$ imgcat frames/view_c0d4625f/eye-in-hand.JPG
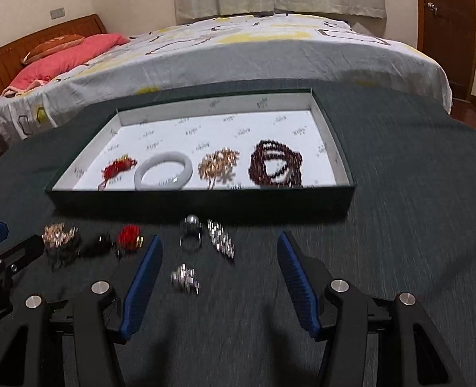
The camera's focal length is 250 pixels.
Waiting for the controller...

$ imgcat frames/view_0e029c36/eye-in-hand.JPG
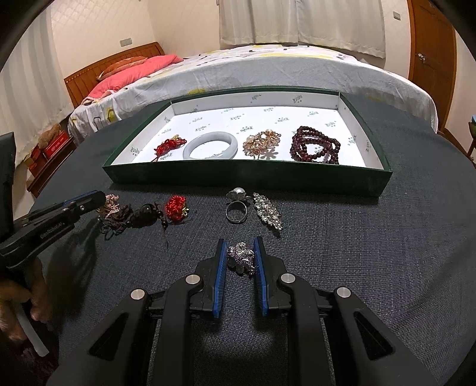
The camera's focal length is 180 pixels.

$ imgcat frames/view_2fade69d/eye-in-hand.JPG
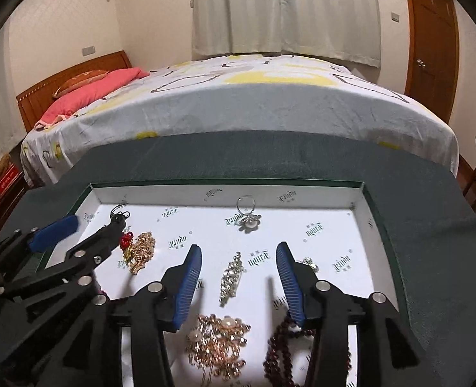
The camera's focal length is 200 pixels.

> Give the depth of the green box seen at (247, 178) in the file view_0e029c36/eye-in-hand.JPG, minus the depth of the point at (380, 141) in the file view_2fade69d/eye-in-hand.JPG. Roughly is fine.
-169 mm
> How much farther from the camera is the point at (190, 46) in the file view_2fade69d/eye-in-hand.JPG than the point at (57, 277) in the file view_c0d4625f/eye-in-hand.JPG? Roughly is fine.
1246 mm
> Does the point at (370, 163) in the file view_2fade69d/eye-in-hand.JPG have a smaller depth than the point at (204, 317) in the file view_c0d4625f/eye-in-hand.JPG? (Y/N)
N
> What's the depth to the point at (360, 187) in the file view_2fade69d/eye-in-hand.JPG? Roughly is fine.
162 mm
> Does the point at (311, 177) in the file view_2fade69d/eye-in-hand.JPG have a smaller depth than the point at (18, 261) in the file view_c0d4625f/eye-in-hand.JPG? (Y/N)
N
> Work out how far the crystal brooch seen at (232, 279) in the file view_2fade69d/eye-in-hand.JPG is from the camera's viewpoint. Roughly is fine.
144 mm
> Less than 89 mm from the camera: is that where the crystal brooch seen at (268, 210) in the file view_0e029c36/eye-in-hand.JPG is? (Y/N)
N
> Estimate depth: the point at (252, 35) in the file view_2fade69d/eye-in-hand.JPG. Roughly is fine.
1216 mm
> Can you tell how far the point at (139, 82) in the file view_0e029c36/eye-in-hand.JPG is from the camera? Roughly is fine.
739 mm
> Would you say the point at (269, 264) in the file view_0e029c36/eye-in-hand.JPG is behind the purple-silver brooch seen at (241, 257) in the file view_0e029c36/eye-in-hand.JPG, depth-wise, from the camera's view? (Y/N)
N
